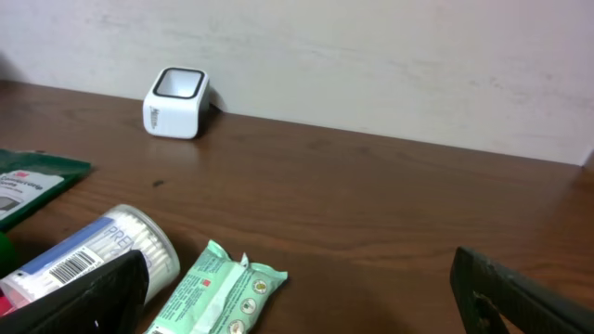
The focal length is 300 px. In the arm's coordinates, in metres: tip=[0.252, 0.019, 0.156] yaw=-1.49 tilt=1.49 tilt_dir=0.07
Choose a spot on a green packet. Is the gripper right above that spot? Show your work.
Green packet: at (225, 288)
Spot straight below the gripper: below the picture
Offset right in the picture ≈ -0.043 m
Offset up in the picture ≈ 0.097 m
Picture right, in the arm's axes = (cos(yaw), sin(yaw)) = (cos(-1.49), sin(-1.49)) = (0.081, -0.997)
Picture up, in the arm's axes = (-sin(yaw), cos(yaw)) = (0.997, 0.081)
Move = offset right * picture right + offset up * picture up = -0.043 * (0.081, -0.997) + 0.097 * (0.997, 0.081) = (0.093, 0.051) m
Goal = tip + move = (0.252, 0.019) + (0.093, 0.051) = (0.345, 0.070) m
Distance to move = sqrt(0.093^2 + 0.051^2) = 0.106 m
Lined up (within 0.02 m)? 0.106 >= 0.02, so no
